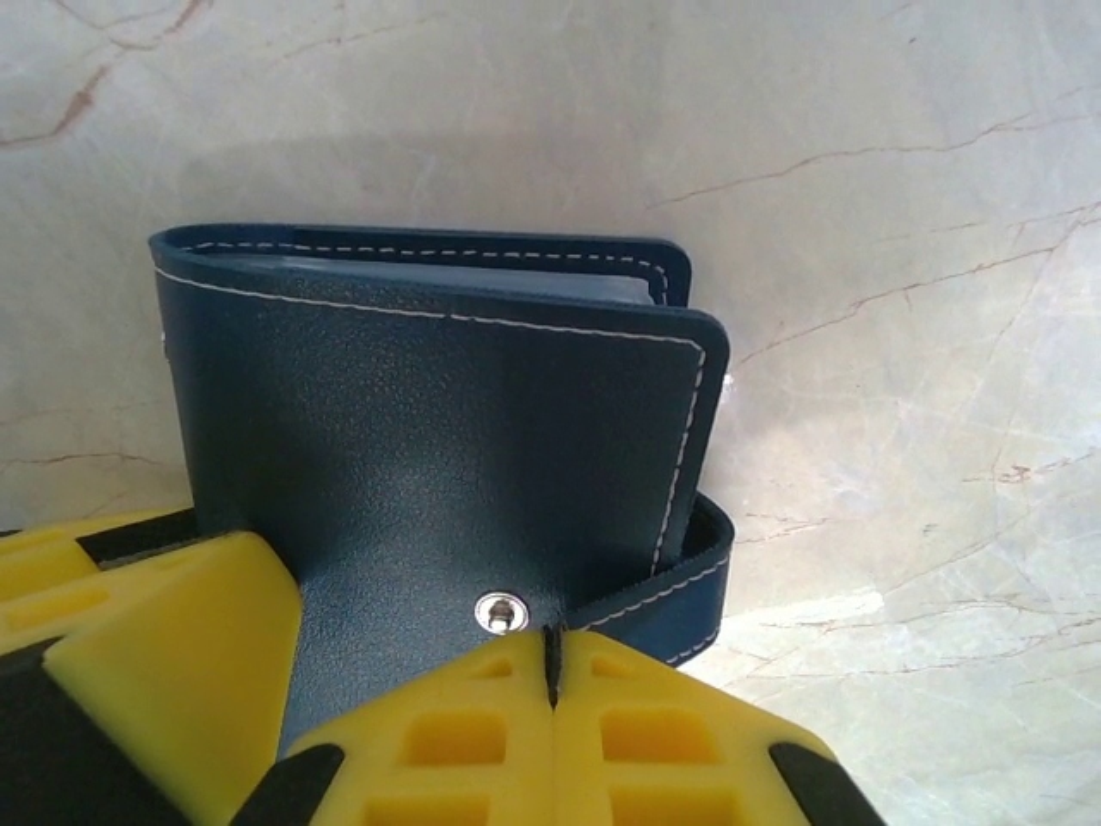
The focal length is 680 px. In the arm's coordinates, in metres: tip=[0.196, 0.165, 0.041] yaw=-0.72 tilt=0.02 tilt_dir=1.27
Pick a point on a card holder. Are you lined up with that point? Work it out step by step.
Card holder: at (444, 417)
Where the gripper would land: (553, 528)
Offset right in the picture ~ -0.013 m
Offset up in the picture ~ 0.035 m
Picture right, in the arm's axes = (cos(yaw), sin(yaw)) = (cos(-0.72), sin(-0.72)) = (0.752, -0.659)
Picture up, in the arm's axes = (-sin(yaw), cos(yaw)) = (0.659, 0.752)
Move = offset right * picture right + offset up * picture up = -0.013 * (0.752, -0.659) + 0.035 * (0.659, 0.752) = (0.013, 0.035) m
New position = tip + move = (0.196, 0.165) + (0.013, 0.035) = (0.209, 0.200) m
Length of the move = sqrt(0.013**2 + 0.035**2) = 0.037 m
Lined up (within 0.02 m)? 0.037 >= 0.02, so no
